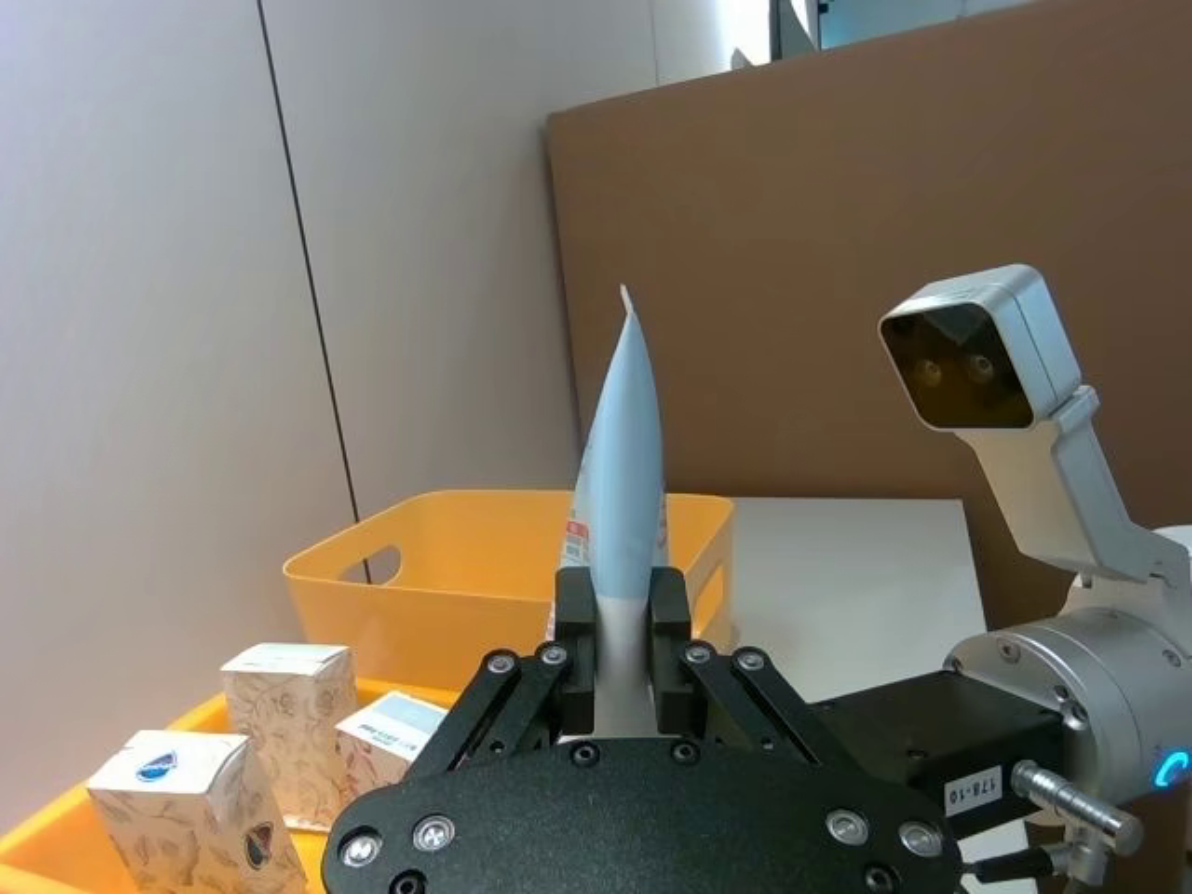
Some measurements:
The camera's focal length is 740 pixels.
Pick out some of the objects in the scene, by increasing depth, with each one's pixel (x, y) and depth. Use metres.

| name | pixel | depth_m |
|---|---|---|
| small patterned cardboard box | [181, 811] | 0.310 |
| small patterned cardboard box | [377, 744] | 0.322 |
| small patterned cardboard box | [289, 699] | 0.398 |
| yellow plastic bin | [474, 578] | 0.679 |

